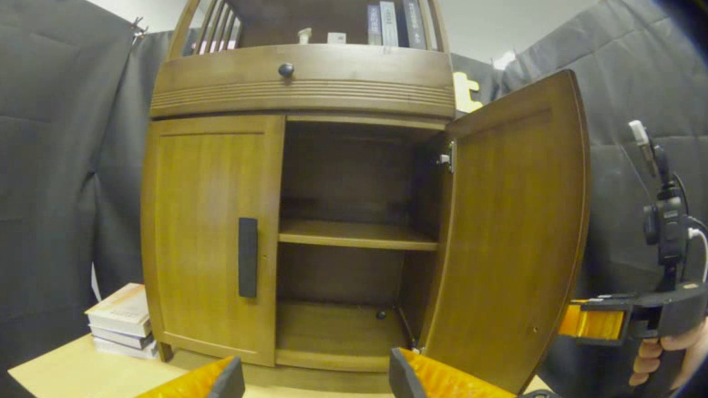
Is point (403,108) set back farther from the camera than point (415,226)? nope
Taking 2000 mm as the threshold, is point (91,162) beyond it from the camera? nope
Give me the range from the camera to point (139,102). Report lengths in millimeters. Just the number. 851
Range to point (339,24)? Report lengths in millimeters. Just the number. 723
Farther one, point (364,194) or point (382,226)? point (364,194)
How much is the distance from point (139,102) to point (91,162)? Report lengths in millimeters. Just the number. 328
